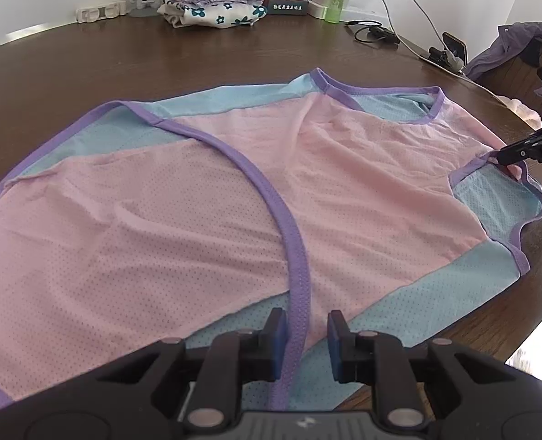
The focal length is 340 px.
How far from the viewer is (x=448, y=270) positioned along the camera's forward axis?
20.7 centimetres

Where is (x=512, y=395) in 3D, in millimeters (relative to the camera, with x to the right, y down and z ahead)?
(52, 38, 53)

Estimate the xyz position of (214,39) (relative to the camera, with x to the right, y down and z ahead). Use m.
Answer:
(-0.089, -0.269, 0.453)

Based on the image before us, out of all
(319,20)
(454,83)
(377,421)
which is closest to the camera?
(377,421)

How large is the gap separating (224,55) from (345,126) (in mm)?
208

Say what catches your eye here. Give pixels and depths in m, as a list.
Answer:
- garment (225, 200): 0.224 m

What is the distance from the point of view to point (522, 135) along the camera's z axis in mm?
429

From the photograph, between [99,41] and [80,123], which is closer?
[80,123]

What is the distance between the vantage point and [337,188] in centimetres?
24.7

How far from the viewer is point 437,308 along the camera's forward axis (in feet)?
0.608

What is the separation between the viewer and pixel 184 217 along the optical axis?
21.0cm

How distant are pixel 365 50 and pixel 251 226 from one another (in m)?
0.470

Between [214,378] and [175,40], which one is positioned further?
[175,40]

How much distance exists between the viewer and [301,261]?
195 millimetres

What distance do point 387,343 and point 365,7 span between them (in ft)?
3.132

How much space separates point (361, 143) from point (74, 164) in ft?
0.799

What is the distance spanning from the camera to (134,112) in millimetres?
281

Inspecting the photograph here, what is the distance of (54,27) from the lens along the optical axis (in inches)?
19.79
